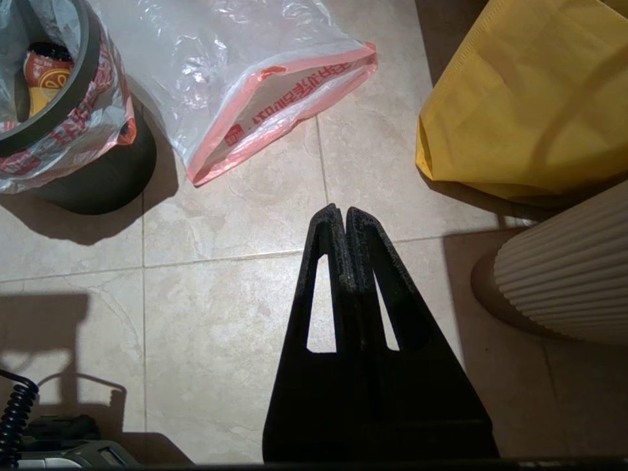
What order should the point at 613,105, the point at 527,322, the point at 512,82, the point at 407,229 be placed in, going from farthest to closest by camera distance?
the point at 407,229, the point at 527,322, the point at 512,82, the point at 613,105

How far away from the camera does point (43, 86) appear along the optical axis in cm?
56.6

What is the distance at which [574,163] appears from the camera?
50.4cm

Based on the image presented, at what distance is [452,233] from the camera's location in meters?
0.691

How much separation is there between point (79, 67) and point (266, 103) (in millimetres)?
287

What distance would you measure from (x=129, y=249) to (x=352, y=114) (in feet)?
1.432

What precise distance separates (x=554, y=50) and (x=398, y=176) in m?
0.319

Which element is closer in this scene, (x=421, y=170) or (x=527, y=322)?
(x=527, y=322)

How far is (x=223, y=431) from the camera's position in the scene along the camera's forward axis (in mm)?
609

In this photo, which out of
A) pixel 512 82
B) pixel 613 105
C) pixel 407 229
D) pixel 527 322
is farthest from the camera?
pixel 407 229

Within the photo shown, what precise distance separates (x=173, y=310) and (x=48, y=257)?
224 mm

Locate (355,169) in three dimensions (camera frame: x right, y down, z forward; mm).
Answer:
(68, -112, 712)

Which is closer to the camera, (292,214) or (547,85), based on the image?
(547,85)

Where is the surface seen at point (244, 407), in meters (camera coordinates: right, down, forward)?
(-0.104, 0.254, 0.618)

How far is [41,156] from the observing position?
448 mm

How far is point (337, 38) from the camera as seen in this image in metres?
0.726

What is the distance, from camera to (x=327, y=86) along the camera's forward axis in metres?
0.717

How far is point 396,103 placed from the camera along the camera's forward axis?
0.739 m

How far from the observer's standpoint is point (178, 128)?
2.236 ft

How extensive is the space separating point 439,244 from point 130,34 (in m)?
0.599

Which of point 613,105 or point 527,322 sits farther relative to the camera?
point 527,322

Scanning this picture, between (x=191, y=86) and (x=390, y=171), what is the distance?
34.9cm

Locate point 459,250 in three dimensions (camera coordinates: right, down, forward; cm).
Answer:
(23.5, 2.5, 68.5)
